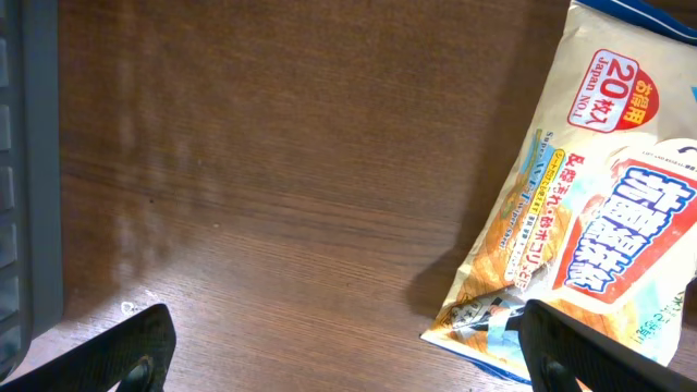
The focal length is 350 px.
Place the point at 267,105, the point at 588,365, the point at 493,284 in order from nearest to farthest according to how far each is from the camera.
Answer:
1. the point at 588,365
2. the point at 493,284
3. the point at 267,105

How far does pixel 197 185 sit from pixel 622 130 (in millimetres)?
257

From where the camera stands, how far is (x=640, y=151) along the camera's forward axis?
0.17 metres

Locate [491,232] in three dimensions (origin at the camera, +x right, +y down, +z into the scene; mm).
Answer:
(88, 22, 220)

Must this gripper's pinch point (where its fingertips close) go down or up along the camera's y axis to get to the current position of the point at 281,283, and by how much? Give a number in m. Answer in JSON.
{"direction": "down", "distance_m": 0.030}

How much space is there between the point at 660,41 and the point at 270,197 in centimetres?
23.3

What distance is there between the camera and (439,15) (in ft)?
0.69

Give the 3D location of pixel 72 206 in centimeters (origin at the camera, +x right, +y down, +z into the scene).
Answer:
(-21.1, 0.7, 26.7)

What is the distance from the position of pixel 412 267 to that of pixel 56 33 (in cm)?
29.2

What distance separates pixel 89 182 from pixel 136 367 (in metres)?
0.24

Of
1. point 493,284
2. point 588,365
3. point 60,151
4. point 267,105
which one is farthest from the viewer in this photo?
point 60,151

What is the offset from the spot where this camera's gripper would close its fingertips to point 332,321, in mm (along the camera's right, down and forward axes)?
(-11, 58, 166)

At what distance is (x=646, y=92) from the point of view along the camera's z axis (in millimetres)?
169

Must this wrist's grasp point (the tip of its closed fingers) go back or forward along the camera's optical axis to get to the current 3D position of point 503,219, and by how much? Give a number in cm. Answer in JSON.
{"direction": "forward", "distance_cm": 11.6}

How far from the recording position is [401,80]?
22.0 centimetres

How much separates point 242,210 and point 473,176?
159mm

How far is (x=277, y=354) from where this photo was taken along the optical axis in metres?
0.27

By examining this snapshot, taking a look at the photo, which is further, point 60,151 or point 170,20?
point 60,151

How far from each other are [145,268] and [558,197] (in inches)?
11.29

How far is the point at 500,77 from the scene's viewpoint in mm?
213

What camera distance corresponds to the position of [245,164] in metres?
0.24

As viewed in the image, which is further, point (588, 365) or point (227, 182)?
point (227, 182)

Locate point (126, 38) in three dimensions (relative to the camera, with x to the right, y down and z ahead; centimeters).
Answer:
(-15.0, -10.7, 23.6)

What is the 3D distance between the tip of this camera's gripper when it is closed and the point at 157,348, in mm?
48

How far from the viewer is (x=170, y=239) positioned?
26.3 cm

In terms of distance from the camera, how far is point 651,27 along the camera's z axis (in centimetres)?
17.6
